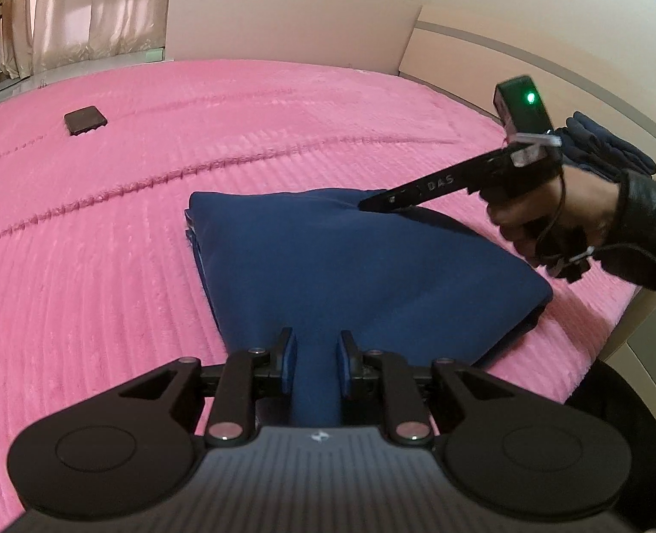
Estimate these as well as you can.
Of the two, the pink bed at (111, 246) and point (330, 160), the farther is point (330, 160).
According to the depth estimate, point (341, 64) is 51 inches from the camera.
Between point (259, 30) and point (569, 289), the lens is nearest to point (569, 289).
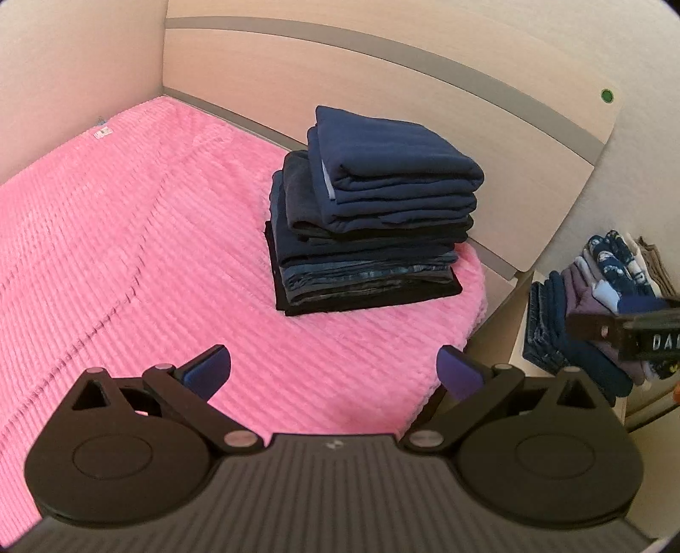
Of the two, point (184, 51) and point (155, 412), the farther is point (184, 51).
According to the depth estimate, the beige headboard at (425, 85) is 22 inches from the camera.
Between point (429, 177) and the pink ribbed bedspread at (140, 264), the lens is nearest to point (429, 177).
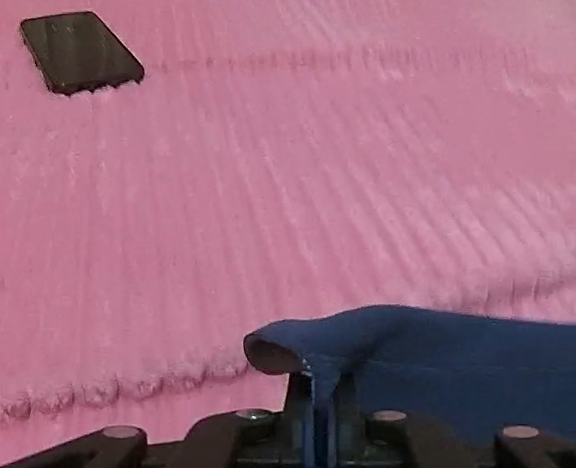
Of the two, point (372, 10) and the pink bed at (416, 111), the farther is point (372, 10).
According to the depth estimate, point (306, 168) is 14 inches from the camera.
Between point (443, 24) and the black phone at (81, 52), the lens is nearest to the black phone at (81, 52).
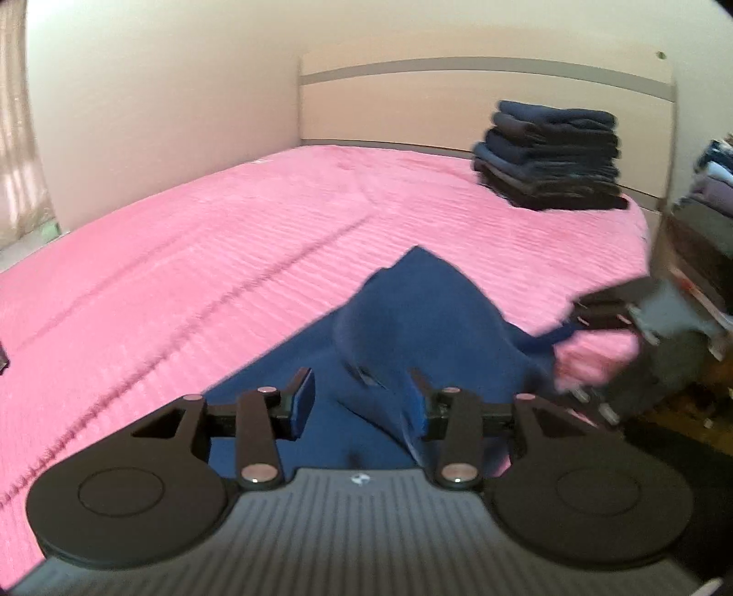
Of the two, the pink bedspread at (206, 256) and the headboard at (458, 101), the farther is the headboard.
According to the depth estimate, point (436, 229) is 21 inches from the camera.
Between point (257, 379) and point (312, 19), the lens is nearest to point (257, 379).
